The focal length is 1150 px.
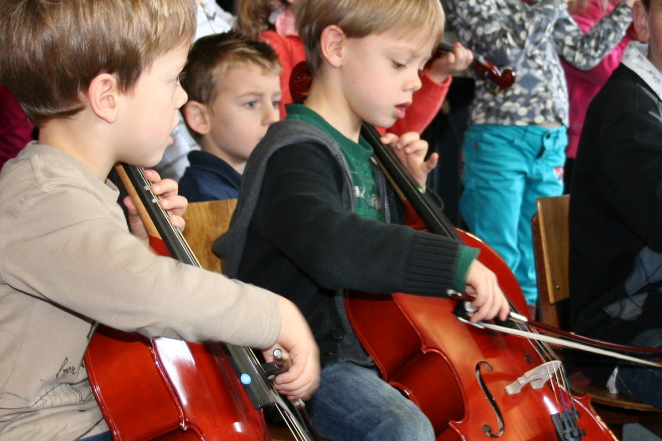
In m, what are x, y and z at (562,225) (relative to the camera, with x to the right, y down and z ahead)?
(0.44, 0.01, 2.17)

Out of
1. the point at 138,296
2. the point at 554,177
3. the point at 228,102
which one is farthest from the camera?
the point at 554,177

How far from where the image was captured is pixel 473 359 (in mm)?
1580

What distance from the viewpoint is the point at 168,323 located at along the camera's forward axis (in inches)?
49.2

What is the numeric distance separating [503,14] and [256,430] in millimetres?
2127

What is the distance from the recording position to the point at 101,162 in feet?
4.72

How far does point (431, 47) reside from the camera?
1898 millimetres

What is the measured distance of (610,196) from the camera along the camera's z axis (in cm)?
192

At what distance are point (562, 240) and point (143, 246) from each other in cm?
110

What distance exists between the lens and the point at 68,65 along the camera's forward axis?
1380mm

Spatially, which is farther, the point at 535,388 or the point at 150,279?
the point at 535,388

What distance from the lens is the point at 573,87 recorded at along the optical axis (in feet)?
13.2

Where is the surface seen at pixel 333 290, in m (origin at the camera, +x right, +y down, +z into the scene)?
(0.00, 0.11, 1.79)

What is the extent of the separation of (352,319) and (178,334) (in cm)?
51

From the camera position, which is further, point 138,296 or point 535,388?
point 535,388

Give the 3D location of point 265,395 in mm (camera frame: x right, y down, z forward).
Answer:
(-78, 208, 1374)

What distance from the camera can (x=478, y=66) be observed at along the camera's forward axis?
3172 mm

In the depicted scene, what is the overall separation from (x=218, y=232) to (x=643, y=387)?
781 mm

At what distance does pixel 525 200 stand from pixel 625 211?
5.53 ft

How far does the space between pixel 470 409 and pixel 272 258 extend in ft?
1.35

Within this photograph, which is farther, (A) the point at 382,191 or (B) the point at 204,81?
(B) the point at 204,81

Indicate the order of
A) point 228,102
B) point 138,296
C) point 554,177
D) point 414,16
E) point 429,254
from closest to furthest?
1. point 138,296
2. point 429,254
3. point 414,16
4. point 228,102
5. point 554,177

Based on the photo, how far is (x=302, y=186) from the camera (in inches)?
64.9
